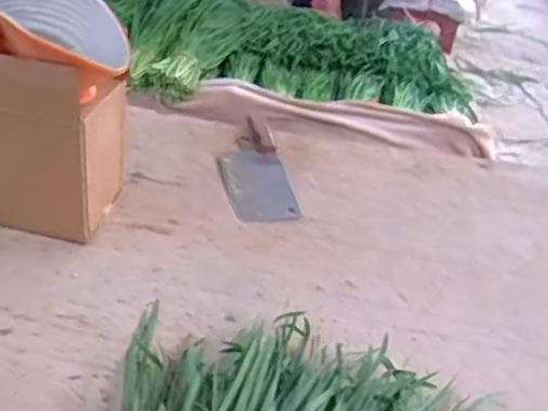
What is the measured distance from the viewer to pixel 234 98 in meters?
1.59

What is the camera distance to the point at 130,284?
30.54 inches

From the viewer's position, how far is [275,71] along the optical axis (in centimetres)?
171.6

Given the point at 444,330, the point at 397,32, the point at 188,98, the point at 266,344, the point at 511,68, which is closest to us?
the point at 266,344

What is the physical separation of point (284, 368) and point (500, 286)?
31.5 centimetres

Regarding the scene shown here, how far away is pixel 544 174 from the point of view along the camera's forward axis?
106.6cm

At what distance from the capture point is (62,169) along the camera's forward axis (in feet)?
2.56

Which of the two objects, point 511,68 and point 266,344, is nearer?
point 266,344

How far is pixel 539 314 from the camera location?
31.71 inches

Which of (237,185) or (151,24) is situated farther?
(151,24)

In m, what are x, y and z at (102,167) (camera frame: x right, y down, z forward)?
(-0.209, -0.047, 0.863)

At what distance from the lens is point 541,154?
2.02 m

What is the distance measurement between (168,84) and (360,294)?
0.95 m

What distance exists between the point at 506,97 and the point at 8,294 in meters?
2.00

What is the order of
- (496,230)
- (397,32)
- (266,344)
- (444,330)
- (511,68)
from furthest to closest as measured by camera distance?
(511,68)
(397,32)
(496,230)
(444,330)
(266,344)

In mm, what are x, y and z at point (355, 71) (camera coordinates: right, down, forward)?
(191, -316, 1744)

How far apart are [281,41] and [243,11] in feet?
0.44

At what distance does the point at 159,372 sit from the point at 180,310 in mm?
110

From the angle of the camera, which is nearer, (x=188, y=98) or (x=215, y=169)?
(x=215, y=169)

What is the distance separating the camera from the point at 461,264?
879mm

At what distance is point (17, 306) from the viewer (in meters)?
0.73

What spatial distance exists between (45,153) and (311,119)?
88.6cm

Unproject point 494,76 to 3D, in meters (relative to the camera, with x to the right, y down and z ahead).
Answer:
(0.733, -0.427, 2.503)
